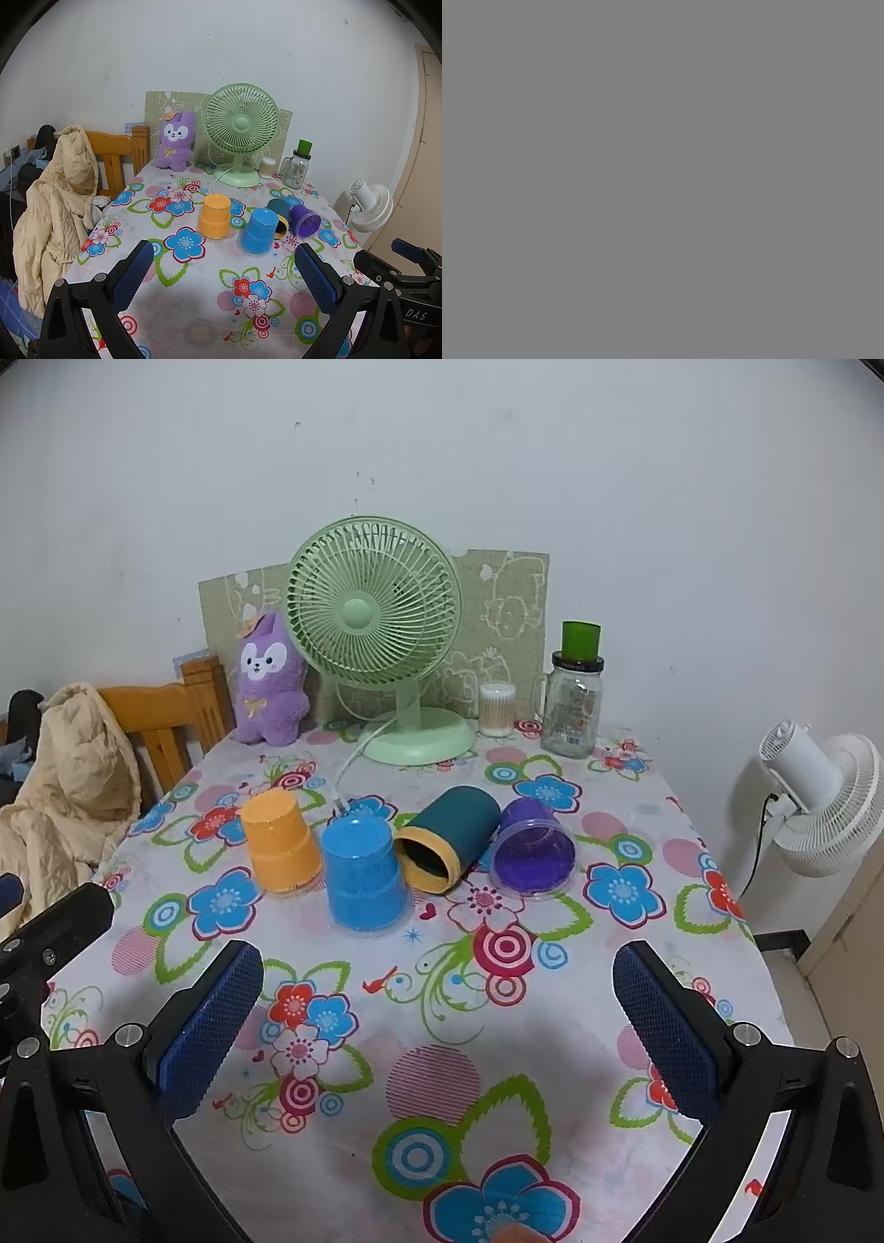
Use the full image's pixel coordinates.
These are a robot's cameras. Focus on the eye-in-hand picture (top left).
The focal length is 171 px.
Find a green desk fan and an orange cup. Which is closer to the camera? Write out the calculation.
Green desk fan: pixel (240, 132), depth: about 43.9 cm
Orange cup: pixel (215, 216), depth: about 31.4 cm
Comparison: 31.4 < 43.9
Closer: orange cup
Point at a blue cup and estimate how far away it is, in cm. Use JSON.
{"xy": [259, 233], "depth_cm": 29.1}
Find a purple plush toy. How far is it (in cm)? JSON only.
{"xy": [175, 141], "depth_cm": 55.5}
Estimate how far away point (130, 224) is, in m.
0.337
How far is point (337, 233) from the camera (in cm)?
40.9
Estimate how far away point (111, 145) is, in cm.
59.1
